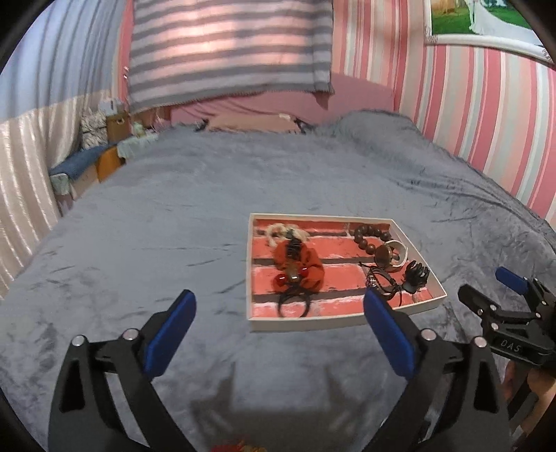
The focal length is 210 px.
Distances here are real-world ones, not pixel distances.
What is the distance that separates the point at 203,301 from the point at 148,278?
11.2 centimetres

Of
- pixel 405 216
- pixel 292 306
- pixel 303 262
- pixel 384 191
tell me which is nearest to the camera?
pixel 292 306

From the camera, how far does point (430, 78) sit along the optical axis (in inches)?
41.44

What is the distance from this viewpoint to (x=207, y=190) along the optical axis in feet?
1.892

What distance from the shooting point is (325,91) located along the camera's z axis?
1.503 m

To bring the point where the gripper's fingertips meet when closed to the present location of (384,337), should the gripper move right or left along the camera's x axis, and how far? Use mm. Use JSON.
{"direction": "right", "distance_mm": 48}

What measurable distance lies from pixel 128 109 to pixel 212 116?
0.852 m

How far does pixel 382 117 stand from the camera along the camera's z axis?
4.553 feet

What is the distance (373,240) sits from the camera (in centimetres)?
44.0

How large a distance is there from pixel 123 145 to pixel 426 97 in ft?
8.224

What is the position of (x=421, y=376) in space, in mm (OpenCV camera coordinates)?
(44, 45, 43)

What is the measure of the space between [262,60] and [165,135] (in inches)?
37.00

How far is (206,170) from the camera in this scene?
27.55 inches

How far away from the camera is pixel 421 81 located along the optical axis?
1168 millimetres

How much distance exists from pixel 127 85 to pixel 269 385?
2190 millimetres

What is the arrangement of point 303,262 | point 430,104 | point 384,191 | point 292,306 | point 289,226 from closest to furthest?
point 292,306 → point 303,262 → point 289,226 → point 384,191 → point 430,104

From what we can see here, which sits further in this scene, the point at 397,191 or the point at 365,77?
the point at 365,77

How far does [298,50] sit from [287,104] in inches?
19.29

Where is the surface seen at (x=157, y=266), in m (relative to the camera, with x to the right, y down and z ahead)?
(-0.212, 0.067, 0.328)

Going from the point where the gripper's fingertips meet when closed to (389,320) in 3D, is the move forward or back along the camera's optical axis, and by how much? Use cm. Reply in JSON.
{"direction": "back", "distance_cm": 5.3}

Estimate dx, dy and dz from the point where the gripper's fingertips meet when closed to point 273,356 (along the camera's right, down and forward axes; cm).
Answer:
(-0.6, 12.0, 9.7)

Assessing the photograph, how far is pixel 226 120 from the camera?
1.421m

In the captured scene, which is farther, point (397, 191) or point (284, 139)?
point (284, 139)

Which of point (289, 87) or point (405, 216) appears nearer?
point (405, 216)

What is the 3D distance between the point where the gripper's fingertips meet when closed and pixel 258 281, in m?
0.205

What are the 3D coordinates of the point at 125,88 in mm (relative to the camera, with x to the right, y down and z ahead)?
(-1442, -1321, 1299)

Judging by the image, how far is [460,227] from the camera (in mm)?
466
